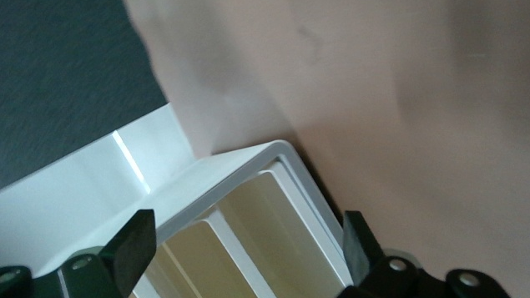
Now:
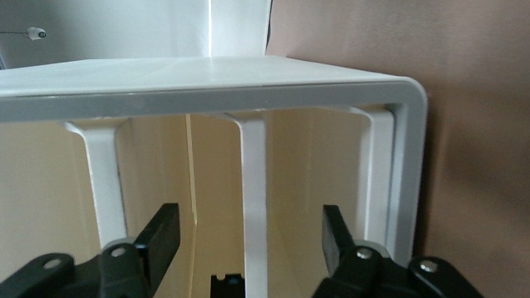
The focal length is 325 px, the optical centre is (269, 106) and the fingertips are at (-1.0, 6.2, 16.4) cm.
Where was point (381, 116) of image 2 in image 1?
[275, 166]
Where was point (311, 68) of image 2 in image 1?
[228, 160]
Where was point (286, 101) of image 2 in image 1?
[223, 191]
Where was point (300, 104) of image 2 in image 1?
[231, 188]
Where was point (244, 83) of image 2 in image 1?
[195, 198]
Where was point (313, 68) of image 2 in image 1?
[229, 160]
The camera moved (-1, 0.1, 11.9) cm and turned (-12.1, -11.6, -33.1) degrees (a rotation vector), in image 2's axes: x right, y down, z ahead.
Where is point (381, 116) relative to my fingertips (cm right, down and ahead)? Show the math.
Same point in image 1: (275, 166)
Lens distortion: small
Corrected for the turn = (275, 166) rotated by (12.1, 11.6, 33.1) degrees = (323, 113)
Disparity in x = 323 - 381 = -58 px
Pixels from centre = 323 - 269 = 54 px
Depth = (focal length × move right - pixels from centre × move ahead) / disparity = (325 × (-1) - 54 × 11.9) / (-58) = (-325 - 642.6) / (-58) = -967.6 / (-58) = 16.7 cm
Right of the camera = (x - centre x) × depth / focal length = (381 - 269) × 16.7 / 325 = 5.8 cm
Down from the camera = (y - centre y) × depth / focal length = (116 - 106) × 16.7 / 325 = 0.5 cm
From the fingertips = (right, down, depth) - fingertips = (5.8, 0.5, 16.7) - (-1.0, 6.2, 16.4) = (6.8, -5.7, 0.3) cm
Is that point where the fingertips would close? no
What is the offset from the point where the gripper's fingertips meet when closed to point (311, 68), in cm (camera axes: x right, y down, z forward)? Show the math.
Same point in image 1: (228, 160)
Lens distortion: small
Corrected for the turn = (228, 160) rotated by (12.1, 11.6, 33.1) degrees = (288, 82)
Disparity in x = 288 - 311 = -23 px
Pixels from centre = 288 - 269 = 19 px
Depth = (focal length × move right - pixels from centre × move ahead) / disparity = (325 × (-1) - 19 × 11.9) / (-23) = (-325 - 226.1) / (-23) = -551.1 / (-23) = 24.0 cm
Right of the camera = (x - centre x) × depth / focal length = (311 - 269) × 24.0 / 325 = 3.1 cm
Down from the camera = (y - centre y) × depth / focal length = (68 - 106) × 24.0 / 325 = -2.8 cm
From the fingertips = (right, down, depth) - fingertips = (3.1, -2.8, 24.0) - (-1.0, 6.2, 16.4) = (4.1, -9.0, 7.6) cm
Is that point where the fingertips would close? no
